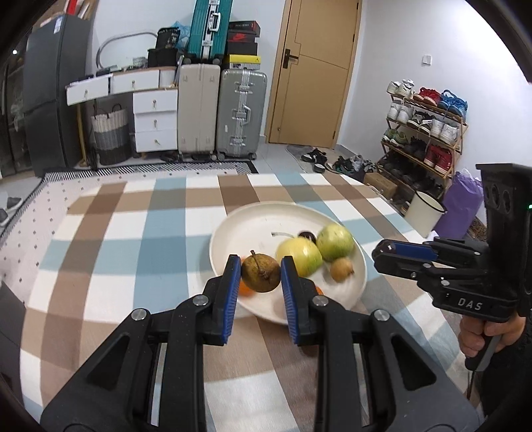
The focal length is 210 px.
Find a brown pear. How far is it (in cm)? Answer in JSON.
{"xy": [260, 273], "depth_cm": 12.1}
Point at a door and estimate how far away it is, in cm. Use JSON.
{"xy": [316, 69], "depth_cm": 175.8}
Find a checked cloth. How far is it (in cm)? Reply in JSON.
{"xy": [99, 232], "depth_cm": 24.0}
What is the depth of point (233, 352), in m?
0.156
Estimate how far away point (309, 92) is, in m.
1.909
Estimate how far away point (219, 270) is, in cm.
21.1
